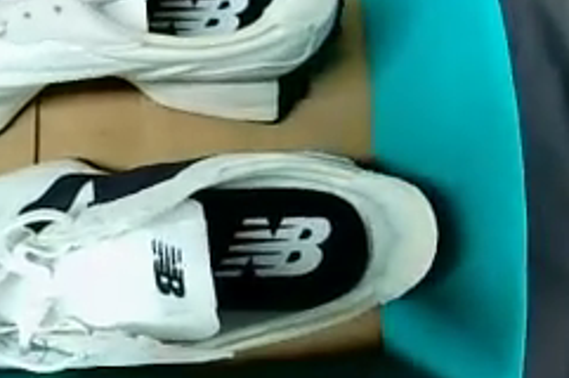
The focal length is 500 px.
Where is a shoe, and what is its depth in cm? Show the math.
Pixel: (57, 265)
Opposite edges: (146, 168), (158, 363)
Span in pixels = √((158 − 146)² + (363 − 168)²) = 195 px
Physical span ≈ 8.3 cm
Depth = focal length × physical span ÷ span in pixels = 500 × 8.3 ÷ 195 = 21.3 cm
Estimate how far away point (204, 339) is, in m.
0.194
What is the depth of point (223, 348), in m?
0.196
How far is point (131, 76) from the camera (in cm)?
23.3
